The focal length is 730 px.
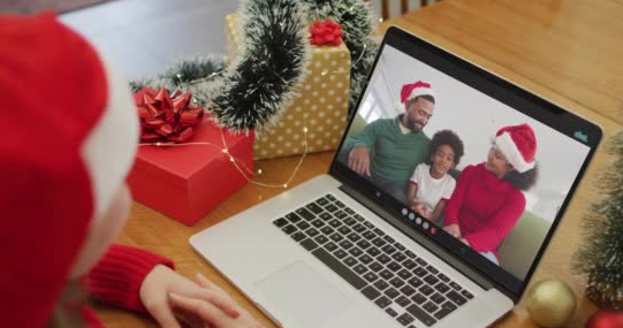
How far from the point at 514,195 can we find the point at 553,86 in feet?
1.55

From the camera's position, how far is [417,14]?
144 cm

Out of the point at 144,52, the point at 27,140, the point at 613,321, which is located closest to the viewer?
the point at 27,140

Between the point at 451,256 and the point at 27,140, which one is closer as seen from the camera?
the point at 27,140

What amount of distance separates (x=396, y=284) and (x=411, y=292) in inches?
0.8

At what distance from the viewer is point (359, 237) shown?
0.95 meters

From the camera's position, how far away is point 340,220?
977 mm

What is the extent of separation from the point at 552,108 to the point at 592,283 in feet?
0.70

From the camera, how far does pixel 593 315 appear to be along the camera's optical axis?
0.81m

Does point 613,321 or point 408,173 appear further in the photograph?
point 408,173

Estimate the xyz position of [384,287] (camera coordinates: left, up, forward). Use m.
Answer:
(-0.09, -0.15, 0.88)

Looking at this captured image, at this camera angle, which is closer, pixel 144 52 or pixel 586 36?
pixel 586 36

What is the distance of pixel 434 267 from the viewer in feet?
2.98

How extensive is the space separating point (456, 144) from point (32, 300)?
1.88 feet

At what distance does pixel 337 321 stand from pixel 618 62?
32.4 inches

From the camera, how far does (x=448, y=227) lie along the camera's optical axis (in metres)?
0.92

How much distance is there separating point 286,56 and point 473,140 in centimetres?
28

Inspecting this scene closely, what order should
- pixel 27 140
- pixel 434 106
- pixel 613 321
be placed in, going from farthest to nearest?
1. pixel 434 106
2. pixel 613 321
3. pixel 27 140

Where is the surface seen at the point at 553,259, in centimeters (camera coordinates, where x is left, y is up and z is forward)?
(-31, -12, 95)

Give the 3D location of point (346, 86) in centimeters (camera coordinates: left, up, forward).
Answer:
(-5, 11, 108)

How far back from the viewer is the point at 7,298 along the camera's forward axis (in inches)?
20.1

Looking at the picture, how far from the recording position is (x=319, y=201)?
1.01 metres

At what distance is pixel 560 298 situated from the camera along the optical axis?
2.70 feet
